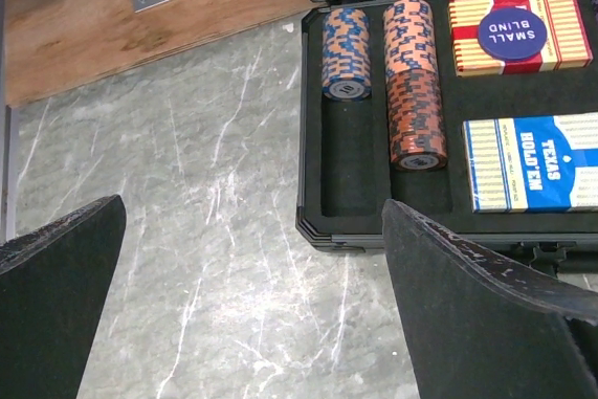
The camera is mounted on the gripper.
How wide is the blue button where the fingers would close on it, in cm?
Answer:
4.8 centimeters
Say the depth of the blue button. In cm, please.
Answer:
33.4 centimeters
